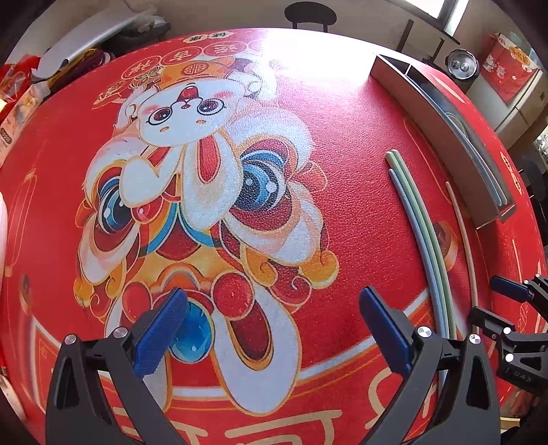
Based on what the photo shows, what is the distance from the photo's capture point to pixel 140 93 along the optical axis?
0.612ft

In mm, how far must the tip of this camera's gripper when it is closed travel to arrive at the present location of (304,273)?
22

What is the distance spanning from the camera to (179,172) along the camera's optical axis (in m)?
0.14

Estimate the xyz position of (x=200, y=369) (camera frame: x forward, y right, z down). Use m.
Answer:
(0.098, -0.042, 0.083)

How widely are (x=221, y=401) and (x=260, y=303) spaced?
0.07 m

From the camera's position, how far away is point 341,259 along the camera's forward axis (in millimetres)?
129

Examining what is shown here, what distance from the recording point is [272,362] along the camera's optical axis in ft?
0.34

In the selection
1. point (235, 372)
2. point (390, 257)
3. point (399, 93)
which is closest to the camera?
point (235, 372)

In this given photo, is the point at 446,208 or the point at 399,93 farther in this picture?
the point at 399,93

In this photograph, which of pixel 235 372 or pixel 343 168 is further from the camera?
pixel 343 168

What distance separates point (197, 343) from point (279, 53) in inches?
14.06

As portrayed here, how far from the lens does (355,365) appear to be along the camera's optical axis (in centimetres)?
10.4

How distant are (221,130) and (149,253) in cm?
11.4

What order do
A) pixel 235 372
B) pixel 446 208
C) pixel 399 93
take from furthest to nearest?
1. pixel 399 93
2. pixel 446 208
3. pixel 235 372

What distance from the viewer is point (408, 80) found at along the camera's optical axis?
0.17m

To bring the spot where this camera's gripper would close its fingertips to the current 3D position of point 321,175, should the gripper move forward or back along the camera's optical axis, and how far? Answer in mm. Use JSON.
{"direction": "forward", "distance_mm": 21}

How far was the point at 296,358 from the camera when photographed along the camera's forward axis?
0.10 m

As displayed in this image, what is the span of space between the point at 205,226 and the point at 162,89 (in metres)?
0.20

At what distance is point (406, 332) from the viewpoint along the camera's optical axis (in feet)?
0.22

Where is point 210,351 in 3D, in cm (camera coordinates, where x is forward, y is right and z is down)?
(10.3, -3.5, 7.1)

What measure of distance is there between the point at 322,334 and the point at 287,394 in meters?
0.04

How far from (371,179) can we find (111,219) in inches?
8.16

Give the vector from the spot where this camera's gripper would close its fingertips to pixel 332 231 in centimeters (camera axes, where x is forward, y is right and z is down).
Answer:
(0.5, 4.0, -3.2)

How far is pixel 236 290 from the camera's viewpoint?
0.387 ft

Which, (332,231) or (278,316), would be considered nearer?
(278,316)

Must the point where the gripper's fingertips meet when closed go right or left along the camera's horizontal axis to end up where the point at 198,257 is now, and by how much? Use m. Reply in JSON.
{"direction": "left", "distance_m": 0.045}

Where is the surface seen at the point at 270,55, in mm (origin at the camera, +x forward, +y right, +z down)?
(229, -3, -249)
